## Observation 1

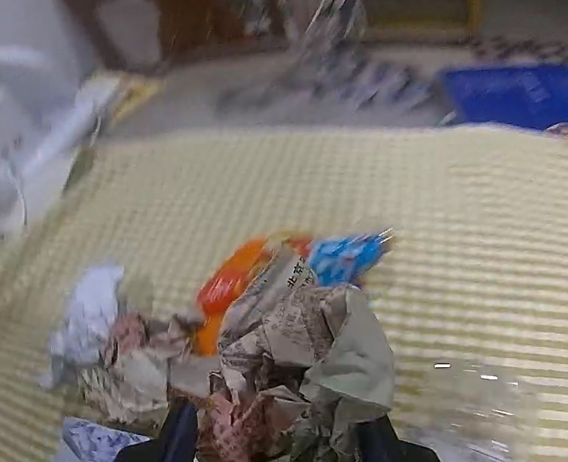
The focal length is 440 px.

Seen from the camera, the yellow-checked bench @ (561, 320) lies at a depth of 22 centimetres.
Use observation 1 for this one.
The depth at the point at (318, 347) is 11 centimetres.
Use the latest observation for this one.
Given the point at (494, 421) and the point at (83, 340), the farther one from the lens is the point at (83, 340).
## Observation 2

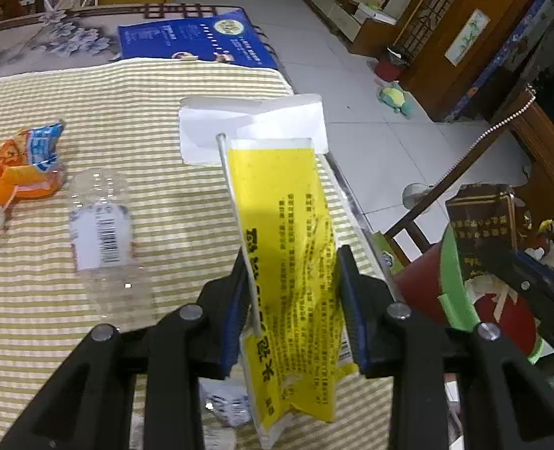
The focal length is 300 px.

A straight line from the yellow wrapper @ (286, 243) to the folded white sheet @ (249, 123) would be 6 centimetres long.
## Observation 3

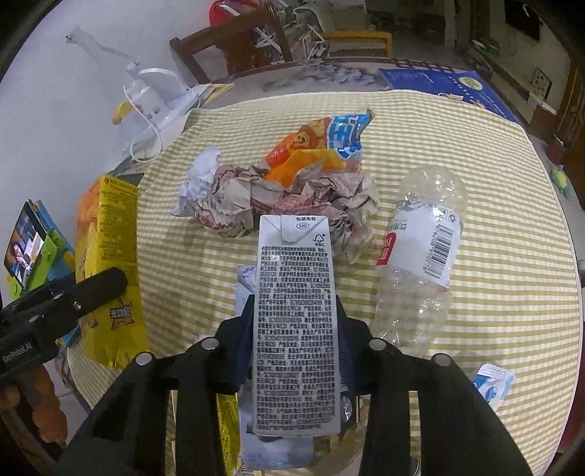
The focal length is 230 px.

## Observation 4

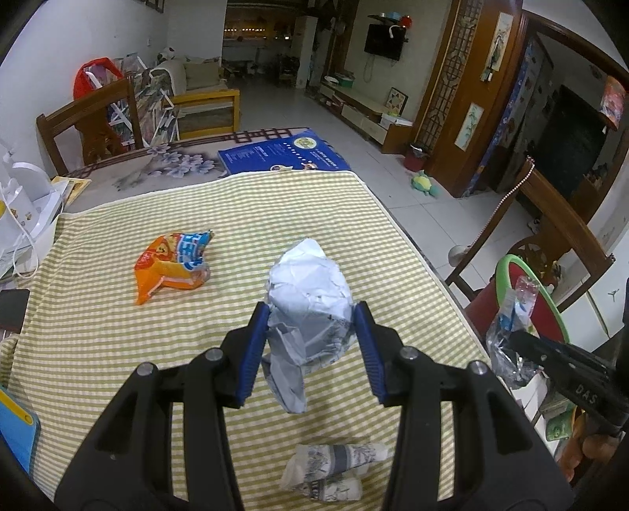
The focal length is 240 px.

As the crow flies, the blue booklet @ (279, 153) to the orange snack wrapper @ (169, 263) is 37 centimetres.
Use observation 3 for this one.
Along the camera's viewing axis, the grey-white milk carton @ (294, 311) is 9 centimetres out.
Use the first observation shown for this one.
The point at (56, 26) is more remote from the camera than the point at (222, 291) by 39 centimetres.
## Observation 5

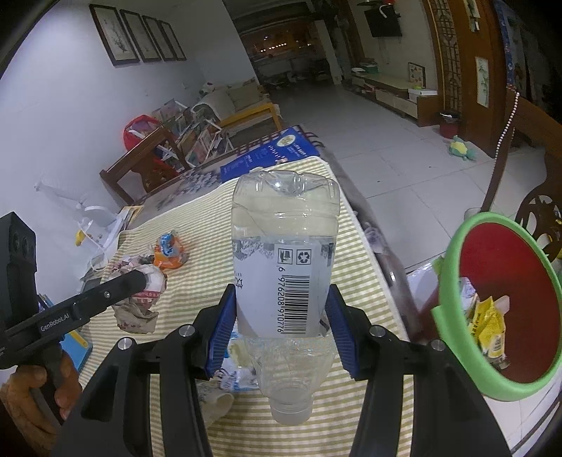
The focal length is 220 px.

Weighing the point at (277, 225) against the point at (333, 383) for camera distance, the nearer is the point at (277, 225).
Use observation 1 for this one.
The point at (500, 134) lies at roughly 34 centimetres from the camera.
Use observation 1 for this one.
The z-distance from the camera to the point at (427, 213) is 30 centimetres.
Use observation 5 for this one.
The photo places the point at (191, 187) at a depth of 62 centimetres.
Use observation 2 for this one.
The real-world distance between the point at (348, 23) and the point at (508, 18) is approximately 139 centimetres.
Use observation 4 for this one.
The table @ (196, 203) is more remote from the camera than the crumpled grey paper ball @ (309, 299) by 26 centimetres.
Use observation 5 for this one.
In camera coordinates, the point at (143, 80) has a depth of 110 centimetres.
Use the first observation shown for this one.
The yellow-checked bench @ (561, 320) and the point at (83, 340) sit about 29 centimetres from each other.
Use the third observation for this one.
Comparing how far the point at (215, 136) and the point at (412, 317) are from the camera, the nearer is the point at (412, 317).
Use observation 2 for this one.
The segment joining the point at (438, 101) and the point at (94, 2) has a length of 251 centimetres.
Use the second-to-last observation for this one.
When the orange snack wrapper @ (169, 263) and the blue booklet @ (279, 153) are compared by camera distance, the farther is the blue booklet.
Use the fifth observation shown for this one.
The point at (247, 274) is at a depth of 10 centimetres.
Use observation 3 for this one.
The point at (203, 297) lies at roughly 21 centimetres from the camera.
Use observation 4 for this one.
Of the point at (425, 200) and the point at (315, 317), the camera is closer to the point at (315, 317).
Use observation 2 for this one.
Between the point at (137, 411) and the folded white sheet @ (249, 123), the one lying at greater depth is the point at (137, 411).
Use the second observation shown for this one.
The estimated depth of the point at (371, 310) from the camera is 8 centimetres.
